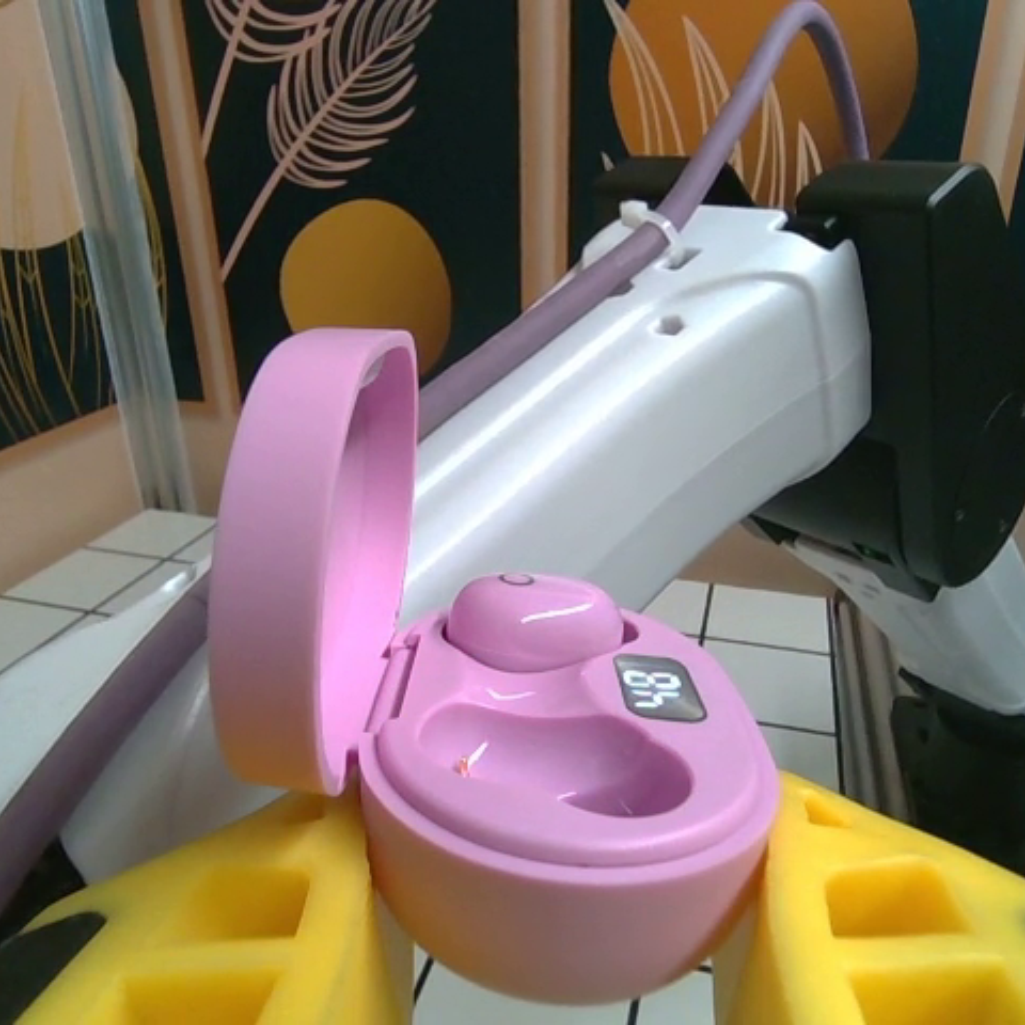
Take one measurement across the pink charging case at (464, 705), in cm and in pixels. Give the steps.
Real size ≈ 5.6 cm
Endpoints: (230, 456), (702, 957)
Apparent size = √((702 − 230)² + (957 − 456)²) = 688 px
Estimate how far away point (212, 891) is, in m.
0.068
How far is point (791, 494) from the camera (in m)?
0.236
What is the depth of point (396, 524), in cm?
10.7
